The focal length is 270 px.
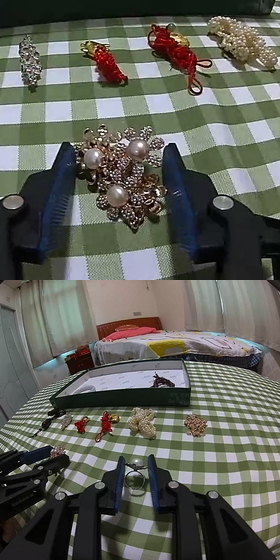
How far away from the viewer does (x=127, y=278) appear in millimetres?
103

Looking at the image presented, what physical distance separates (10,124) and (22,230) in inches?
3.26

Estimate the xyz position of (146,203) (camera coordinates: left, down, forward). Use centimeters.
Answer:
(-0.3, 2.7, 11.6)

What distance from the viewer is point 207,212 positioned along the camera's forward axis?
3.21 inches

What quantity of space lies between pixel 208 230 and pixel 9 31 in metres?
0.195

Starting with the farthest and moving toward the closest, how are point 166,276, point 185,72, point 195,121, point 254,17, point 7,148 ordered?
point 254,17 > point 185,72 > point 195,121 > point 7,148 > point 166,276

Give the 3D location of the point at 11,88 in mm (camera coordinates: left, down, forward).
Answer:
(78, -29, 152)

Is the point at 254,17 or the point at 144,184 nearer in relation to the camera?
the point at 144,184

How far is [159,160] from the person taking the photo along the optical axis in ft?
0.432

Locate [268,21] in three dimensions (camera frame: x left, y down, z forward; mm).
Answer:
(-129, -109, 230)

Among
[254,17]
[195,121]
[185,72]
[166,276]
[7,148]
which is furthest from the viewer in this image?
[254,17]

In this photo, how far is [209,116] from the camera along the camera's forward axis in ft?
0.499

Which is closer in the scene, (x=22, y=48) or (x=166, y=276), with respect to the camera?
(x=166, y=276)

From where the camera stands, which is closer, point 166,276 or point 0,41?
point 166,276

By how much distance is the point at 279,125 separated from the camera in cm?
15.6

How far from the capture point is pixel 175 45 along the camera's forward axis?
17.3cm

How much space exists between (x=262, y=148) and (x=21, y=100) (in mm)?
142

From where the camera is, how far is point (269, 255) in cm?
7.2

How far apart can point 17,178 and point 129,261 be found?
0.064 meters

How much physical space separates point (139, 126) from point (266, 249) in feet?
0.308

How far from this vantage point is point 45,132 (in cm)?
13.8

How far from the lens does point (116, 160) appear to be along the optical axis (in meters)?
0.118

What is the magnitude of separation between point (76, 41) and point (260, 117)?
0.136 meters
